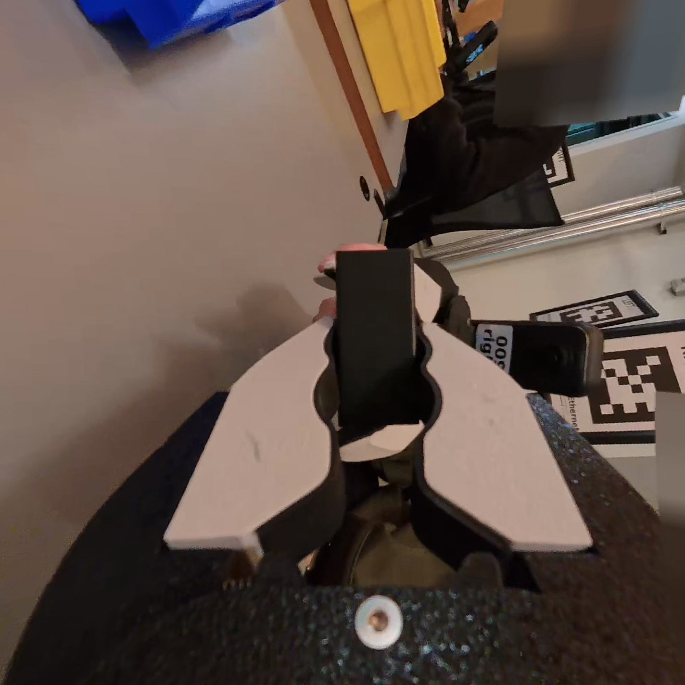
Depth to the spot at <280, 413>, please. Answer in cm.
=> Roughly 8.8 centimetres from the viewpoint.
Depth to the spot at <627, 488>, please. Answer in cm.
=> Roughly 6.4 centimetres from the viewpoint.
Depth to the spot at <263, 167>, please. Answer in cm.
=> Roughly 33.9 centimetres from the viewpoint.
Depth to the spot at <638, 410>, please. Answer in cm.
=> Roughly 66.0 centimetres from the viewpoint.
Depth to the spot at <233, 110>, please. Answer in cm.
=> Roughly 31.6 centimetres from the viewpoint.
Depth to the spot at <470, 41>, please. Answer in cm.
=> Roughly 88.0 centimetres from the viewpoint.
